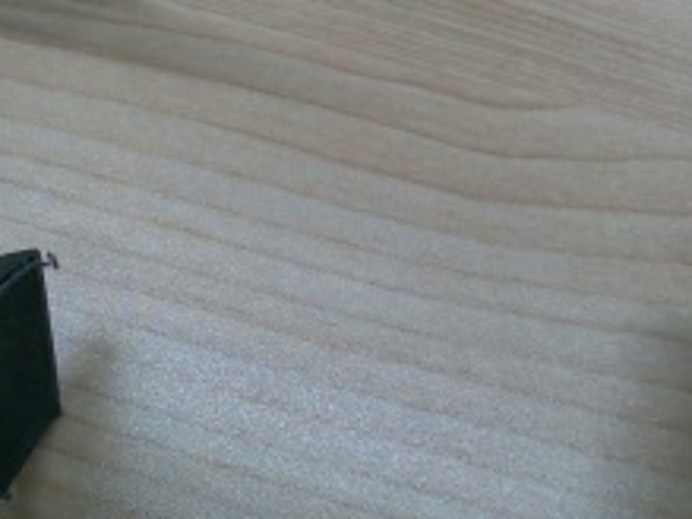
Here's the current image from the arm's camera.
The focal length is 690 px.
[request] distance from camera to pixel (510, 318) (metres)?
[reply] 0.102
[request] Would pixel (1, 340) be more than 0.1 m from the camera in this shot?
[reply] no
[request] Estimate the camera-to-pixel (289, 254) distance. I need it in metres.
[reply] 0.106
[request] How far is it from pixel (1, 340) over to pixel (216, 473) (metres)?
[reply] 0.035
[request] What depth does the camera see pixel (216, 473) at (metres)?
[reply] 0.093
